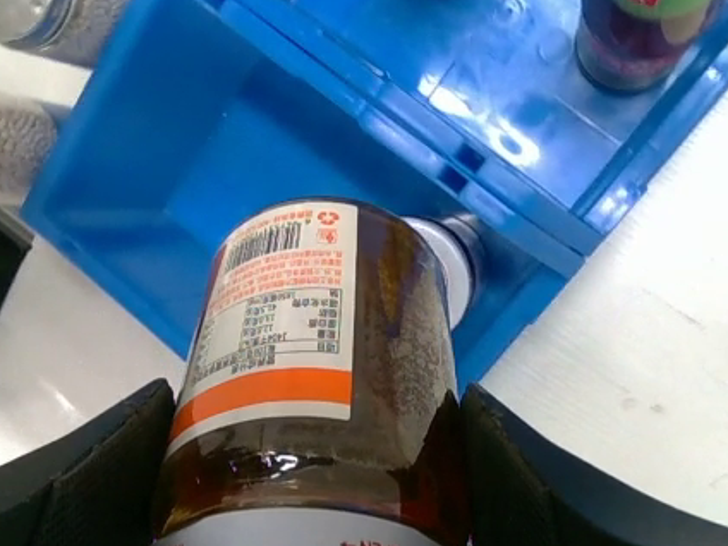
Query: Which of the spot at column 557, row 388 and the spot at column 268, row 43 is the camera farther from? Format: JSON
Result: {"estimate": "spot at column 557, row 388"}
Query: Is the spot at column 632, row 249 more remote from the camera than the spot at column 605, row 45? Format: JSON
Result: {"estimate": true}
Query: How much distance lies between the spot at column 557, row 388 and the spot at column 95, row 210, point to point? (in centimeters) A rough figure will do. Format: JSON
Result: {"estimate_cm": 28}
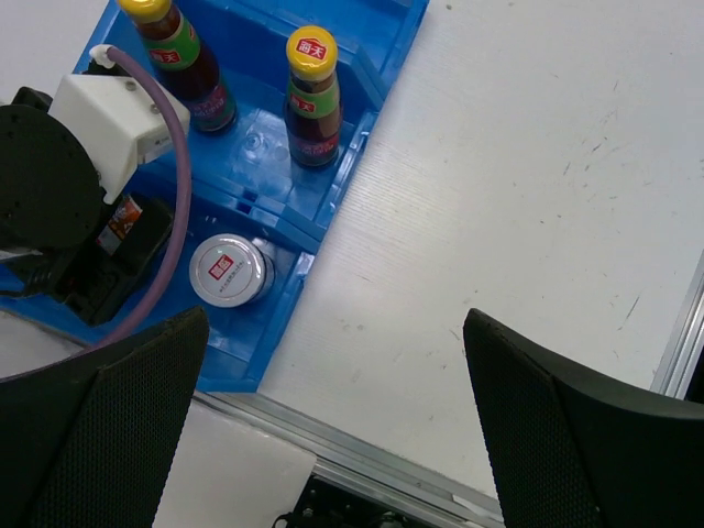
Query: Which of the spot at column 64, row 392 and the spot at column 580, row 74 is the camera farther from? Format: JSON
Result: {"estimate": "spot at column 580, row 74"}
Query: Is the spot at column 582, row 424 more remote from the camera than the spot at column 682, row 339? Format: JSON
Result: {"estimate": false}
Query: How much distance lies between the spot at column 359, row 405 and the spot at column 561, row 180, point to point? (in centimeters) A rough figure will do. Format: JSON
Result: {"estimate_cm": 34}
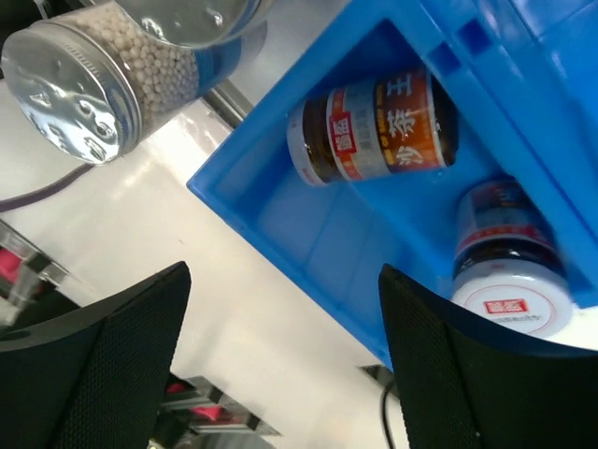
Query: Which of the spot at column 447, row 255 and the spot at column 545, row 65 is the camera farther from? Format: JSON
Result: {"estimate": "spot at column 447, row 255"}
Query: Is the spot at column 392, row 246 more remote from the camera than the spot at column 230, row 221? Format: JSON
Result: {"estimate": true}
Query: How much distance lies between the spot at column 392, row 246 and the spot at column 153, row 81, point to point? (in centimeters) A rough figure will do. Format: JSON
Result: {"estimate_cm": 22}
